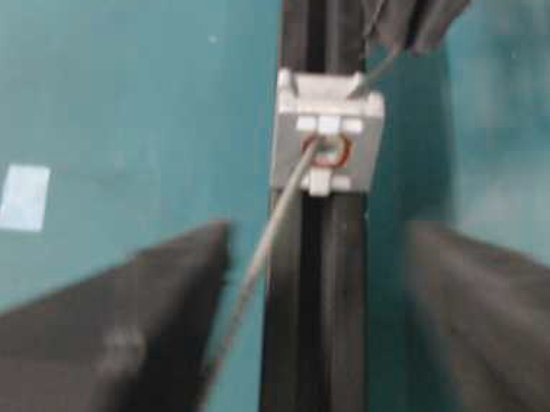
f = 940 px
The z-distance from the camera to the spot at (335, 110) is 0.17 m.
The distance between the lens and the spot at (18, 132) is 0.24 m.
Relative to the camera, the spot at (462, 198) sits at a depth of 0.24 m.
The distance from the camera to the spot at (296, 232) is 0.19 m.
